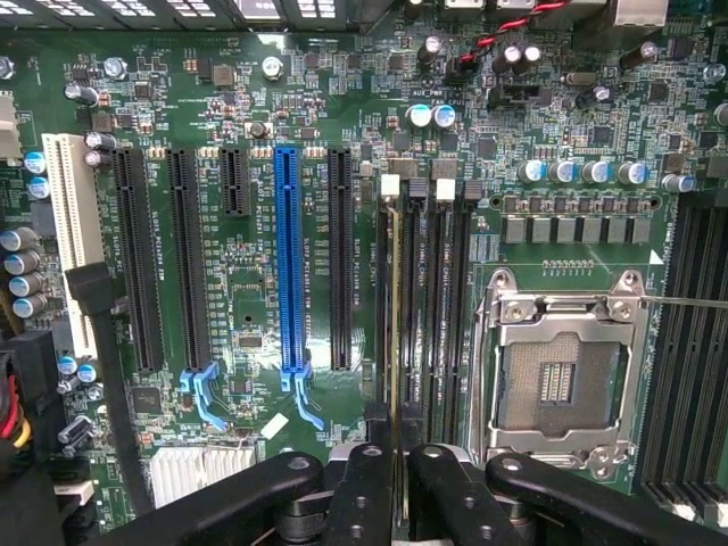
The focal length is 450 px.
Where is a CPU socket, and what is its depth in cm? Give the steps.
Pixel: (554, 370)
Edges: (474, 360), (638, 377)
Span in the image = √((638 - 474)² + (377 - 360)²) = 165 px
Actual span ≈ 7.6 cm
Depth = focal length × actual span / span in the image = 450 × 7.6 / 165 = 20.7 cm
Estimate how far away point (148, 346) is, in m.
0.18
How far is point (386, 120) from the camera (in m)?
0.17
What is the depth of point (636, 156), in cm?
18.0
